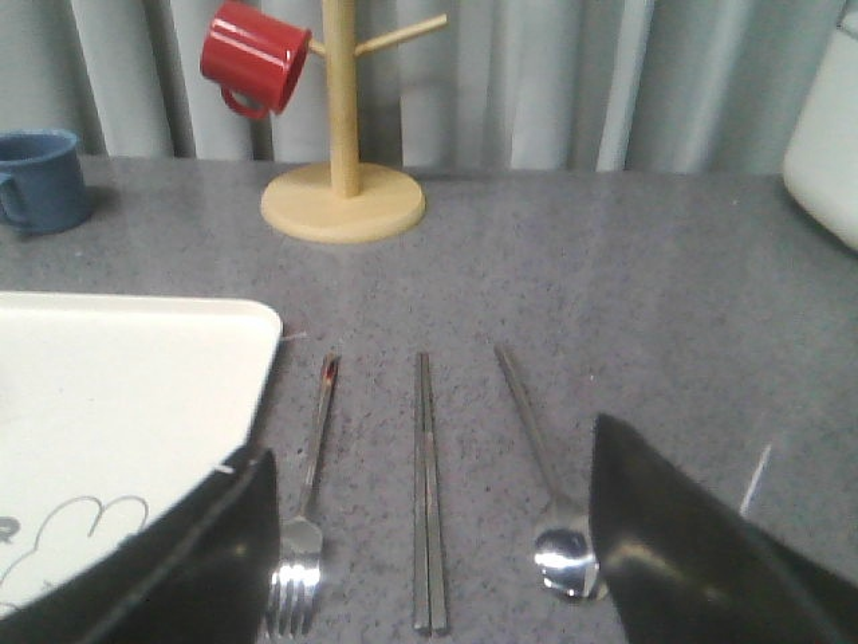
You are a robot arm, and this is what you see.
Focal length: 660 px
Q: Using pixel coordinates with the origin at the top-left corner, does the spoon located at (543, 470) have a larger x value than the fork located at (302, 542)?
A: yes
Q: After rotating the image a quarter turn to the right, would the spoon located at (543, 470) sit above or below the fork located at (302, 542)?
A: below
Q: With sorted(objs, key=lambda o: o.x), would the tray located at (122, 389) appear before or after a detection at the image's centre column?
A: before
